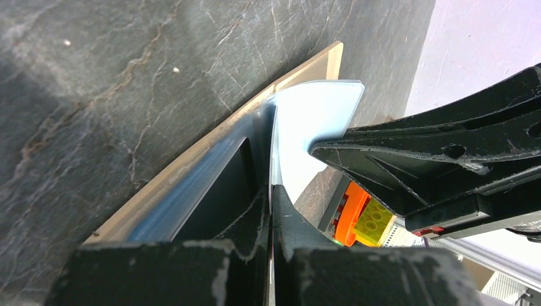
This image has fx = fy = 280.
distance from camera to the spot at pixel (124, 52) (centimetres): 7.0
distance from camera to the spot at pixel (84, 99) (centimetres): 6.6
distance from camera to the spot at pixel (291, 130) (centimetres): 16.0
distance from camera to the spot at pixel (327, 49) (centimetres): 15.6
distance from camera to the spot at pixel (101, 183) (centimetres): 7.8
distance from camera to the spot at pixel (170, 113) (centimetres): 8.9
